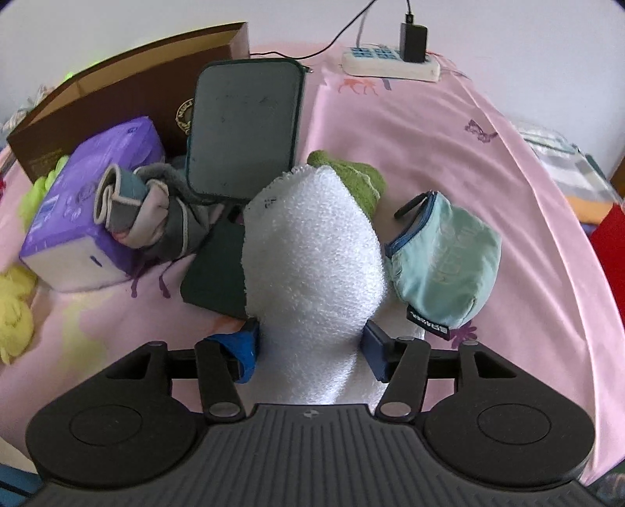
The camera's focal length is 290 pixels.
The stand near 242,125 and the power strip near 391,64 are 38 cm apart.
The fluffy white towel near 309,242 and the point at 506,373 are 8 cm apart.
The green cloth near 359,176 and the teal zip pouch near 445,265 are 9 cm apart.
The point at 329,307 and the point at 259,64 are 13 cm apart.
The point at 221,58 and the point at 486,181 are 28 cm apart.
